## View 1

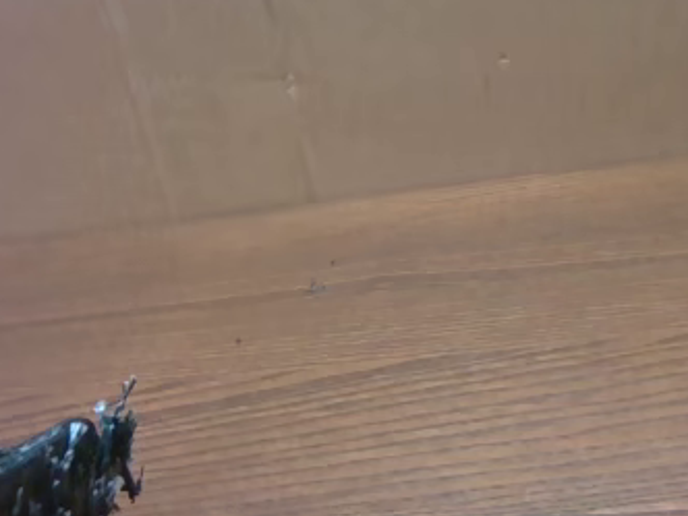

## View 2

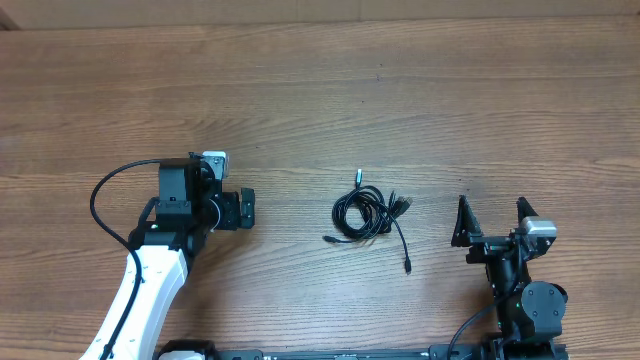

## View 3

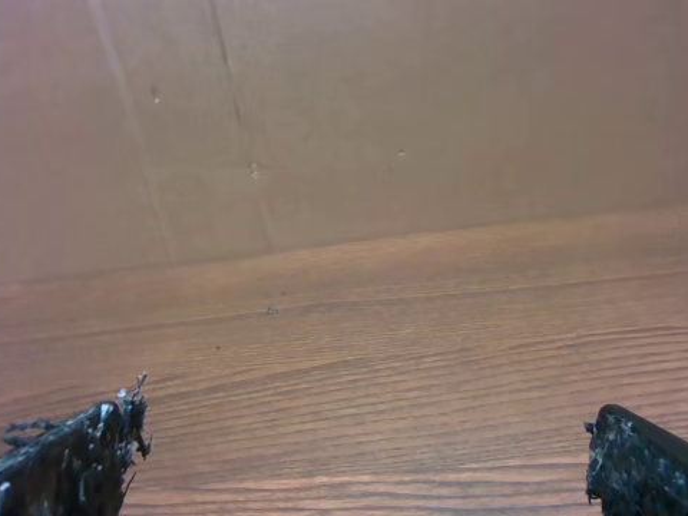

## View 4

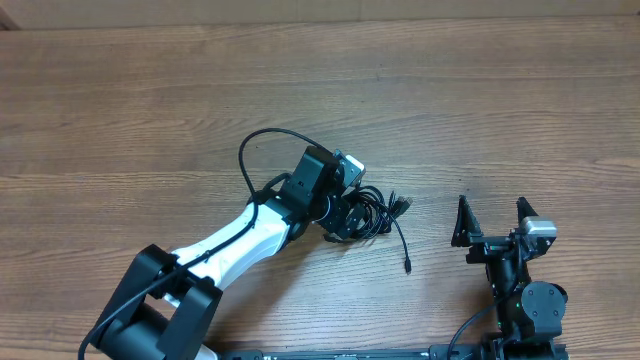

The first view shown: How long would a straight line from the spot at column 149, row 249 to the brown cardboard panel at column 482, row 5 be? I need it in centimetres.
36.7 cm

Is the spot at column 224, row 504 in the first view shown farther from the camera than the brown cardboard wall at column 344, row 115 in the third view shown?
nope

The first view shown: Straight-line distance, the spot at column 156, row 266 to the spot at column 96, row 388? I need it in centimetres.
16.1 cm

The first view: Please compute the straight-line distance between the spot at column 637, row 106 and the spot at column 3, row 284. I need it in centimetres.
58.3 cm

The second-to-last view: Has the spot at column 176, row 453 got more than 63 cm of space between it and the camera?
nope

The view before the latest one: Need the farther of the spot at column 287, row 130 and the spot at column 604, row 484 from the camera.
the spot at column 287, row 130

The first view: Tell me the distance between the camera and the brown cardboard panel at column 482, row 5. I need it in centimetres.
54.4 cm

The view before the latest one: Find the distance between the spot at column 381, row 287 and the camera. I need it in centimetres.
51.4 cm

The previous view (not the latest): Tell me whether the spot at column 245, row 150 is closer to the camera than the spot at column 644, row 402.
nope

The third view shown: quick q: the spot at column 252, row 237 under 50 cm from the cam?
nope

